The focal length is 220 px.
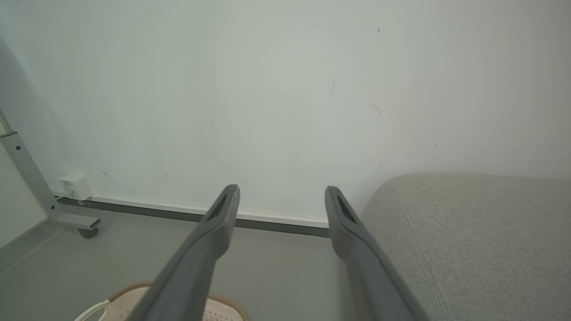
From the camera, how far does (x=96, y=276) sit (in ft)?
2.056

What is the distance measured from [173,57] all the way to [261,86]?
0.238 meters

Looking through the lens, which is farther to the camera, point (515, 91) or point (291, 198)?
point (291, 198)

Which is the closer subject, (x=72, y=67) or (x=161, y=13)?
(x=161, y=13)

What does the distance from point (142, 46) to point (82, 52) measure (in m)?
0.205

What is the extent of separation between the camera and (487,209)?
0.978 feet

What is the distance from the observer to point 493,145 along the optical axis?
501 mm

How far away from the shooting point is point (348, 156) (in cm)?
59.1

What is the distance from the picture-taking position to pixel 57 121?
2.346 feet

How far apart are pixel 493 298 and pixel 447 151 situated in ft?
1.404

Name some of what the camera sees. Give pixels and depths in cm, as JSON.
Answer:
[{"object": "seat", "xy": [472, 240], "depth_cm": 26.3}]

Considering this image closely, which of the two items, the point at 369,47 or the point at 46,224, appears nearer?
the point at 369,47

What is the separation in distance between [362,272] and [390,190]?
15.76 inches

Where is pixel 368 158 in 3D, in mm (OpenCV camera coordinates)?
(228, -58, 581)

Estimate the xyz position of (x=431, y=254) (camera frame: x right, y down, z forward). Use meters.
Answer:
(0.189, 0.096, 0.272)

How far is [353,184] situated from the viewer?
24.80 inches

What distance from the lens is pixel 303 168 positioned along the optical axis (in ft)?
2.076

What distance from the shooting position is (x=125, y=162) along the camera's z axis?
75.1 centimetres
